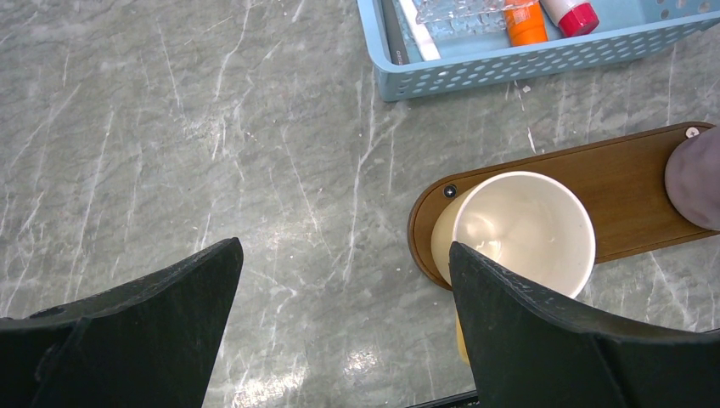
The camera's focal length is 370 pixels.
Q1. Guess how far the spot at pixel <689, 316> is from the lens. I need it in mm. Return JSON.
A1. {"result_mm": 332}

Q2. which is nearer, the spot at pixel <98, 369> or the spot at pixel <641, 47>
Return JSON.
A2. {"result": "spot at pixel <98, 369>"}

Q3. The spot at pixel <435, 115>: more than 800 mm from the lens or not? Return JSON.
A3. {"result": false}

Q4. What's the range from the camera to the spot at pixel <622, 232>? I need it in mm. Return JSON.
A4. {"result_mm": 309}

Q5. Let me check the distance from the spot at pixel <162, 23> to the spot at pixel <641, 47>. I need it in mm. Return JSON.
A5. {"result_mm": 426}

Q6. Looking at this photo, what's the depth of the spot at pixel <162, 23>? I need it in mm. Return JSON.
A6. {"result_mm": 341}

